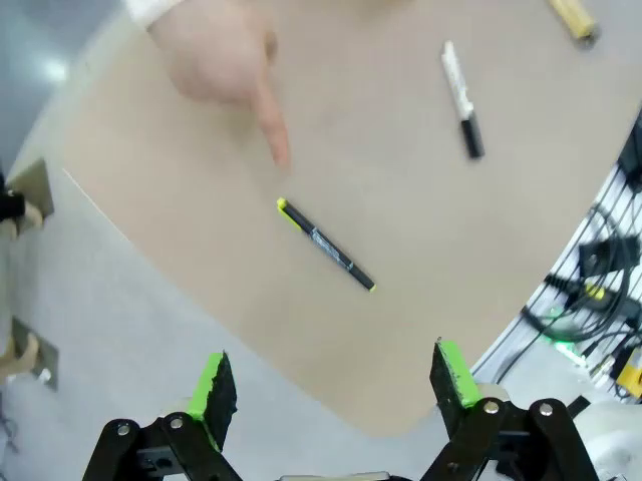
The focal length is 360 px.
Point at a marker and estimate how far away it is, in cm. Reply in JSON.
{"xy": [286, 207], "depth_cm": 36.8}
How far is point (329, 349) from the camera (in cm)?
38.2
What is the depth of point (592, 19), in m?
0.333
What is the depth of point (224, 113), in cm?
37.5
